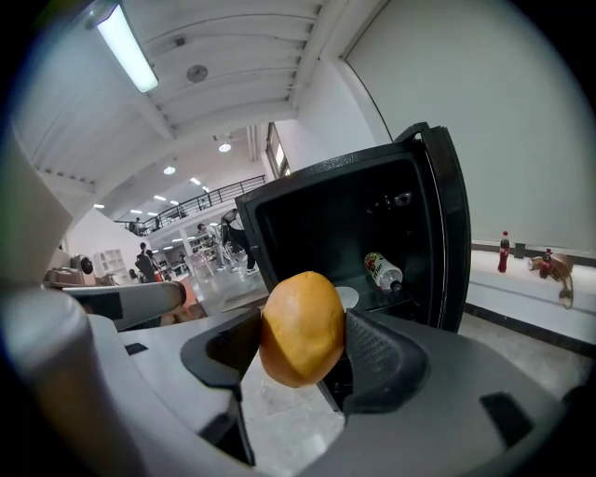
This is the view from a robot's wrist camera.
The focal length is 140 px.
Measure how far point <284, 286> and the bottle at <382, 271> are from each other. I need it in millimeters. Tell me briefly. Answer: Straight-line distance, point <284, 286> to the bottle at <382, 271>: 393 mm.
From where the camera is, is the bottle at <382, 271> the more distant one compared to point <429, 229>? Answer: yes
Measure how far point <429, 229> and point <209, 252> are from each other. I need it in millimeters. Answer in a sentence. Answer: distance from point <429, 229> to point <209, 252> is roughly 4770 mm
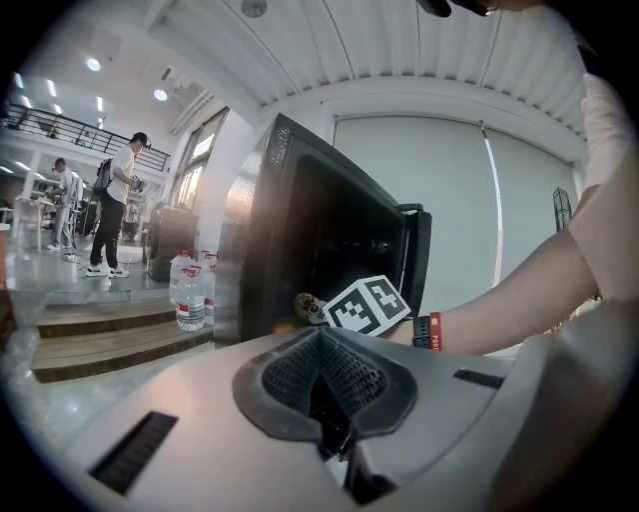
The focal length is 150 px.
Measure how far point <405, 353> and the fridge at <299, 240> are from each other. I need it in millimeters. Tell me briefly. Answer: Straight-line distance, point <405, 353> to the fridge at <299, 240>: 485 mm.
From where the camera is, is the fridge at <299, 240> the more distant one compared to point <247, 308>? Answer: yes
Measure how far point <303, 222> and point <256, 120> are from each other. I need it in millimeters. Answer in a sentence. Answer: distance from point <303, 222> to point <256, 120> is roughly 2526 mm
